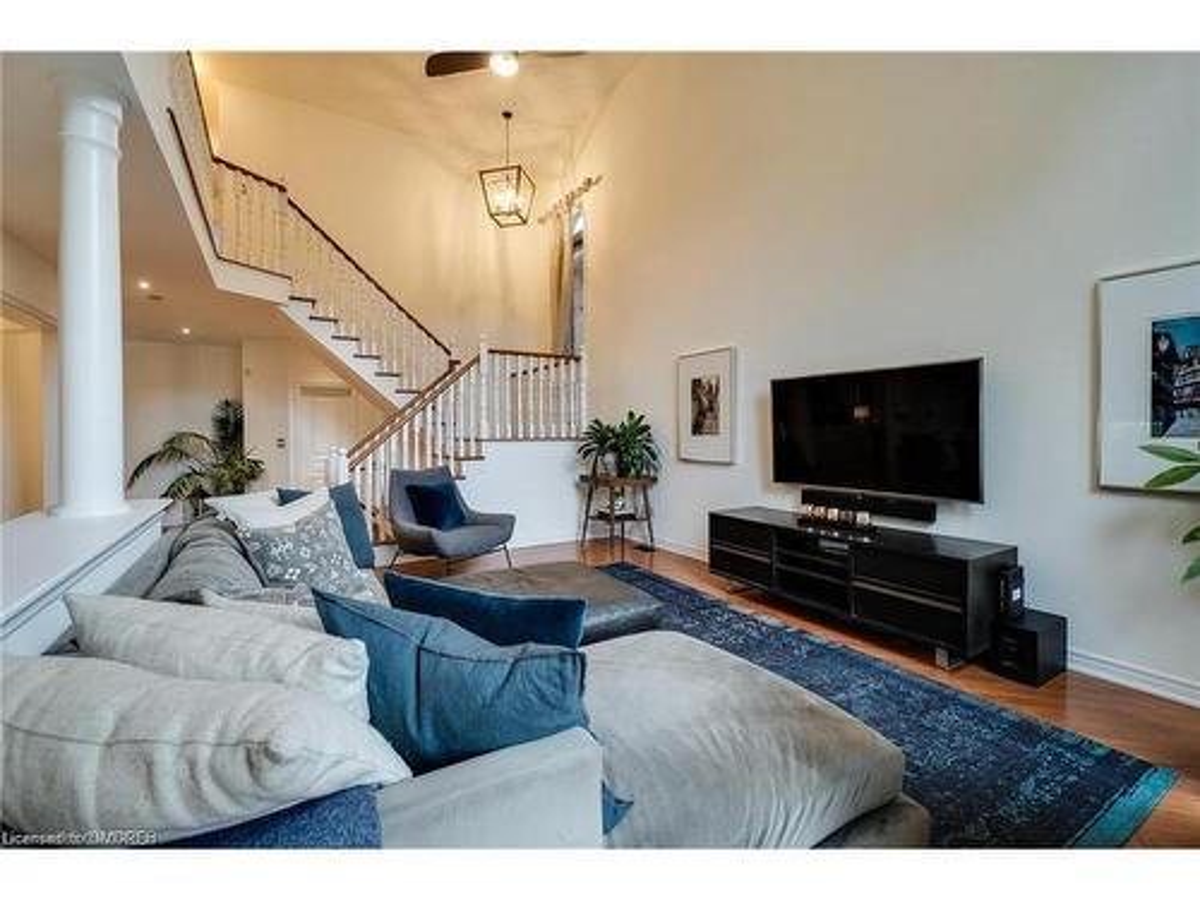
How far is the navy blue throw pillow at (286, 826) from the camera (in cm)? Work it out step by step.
Edge pixels: (163, 846), (380, 837)
True size ≈ 25.6 cm
Apparent size = √((380 − 163)² + (846 − 837)²) = 217 px
Focal length ≈ 560 px
Depth = focal length × true size / apparent size = 560 × 25.6 / 217 = 66.1 cm
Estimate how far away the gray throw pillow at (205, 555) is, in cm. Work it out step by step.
Edge pixels: (150, 589), (263, 589)
True size ≈ 34.1 cm
Apparent size = 263 − 150 = 113 px
Depth = focal length × true size / apparent size = 560 × 34.1 / 113 = 169.0 cm
